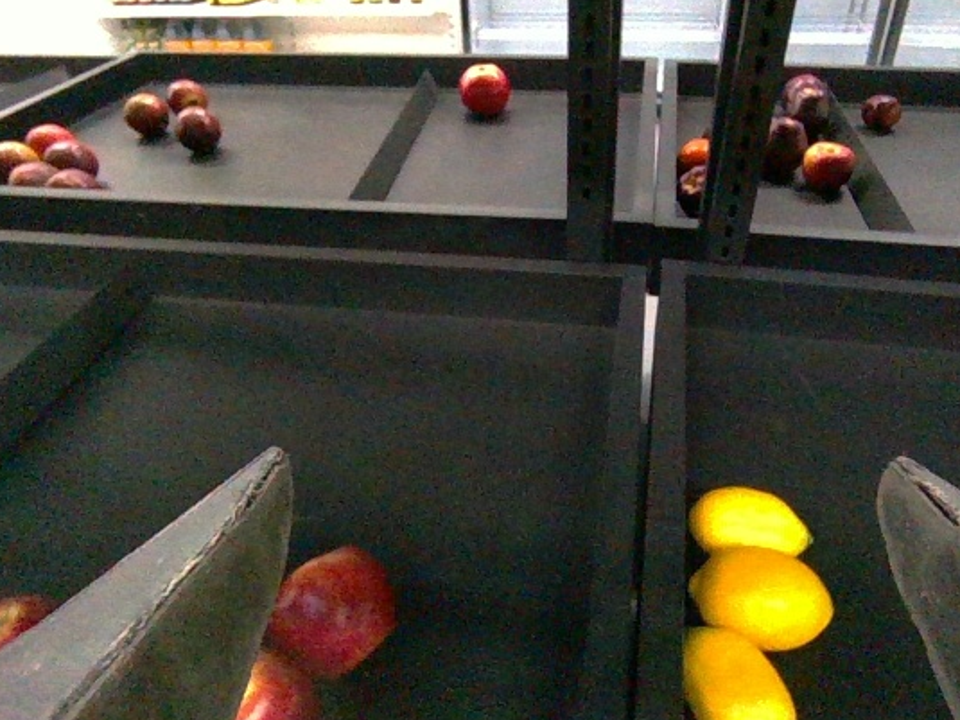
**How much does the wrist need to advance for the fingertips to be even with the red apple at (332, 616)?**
Approx. 22.6 cm.

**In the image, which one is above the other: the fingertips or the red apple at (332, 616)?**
The fingertips.

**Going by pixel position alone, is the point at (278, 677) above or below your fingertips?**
Below.

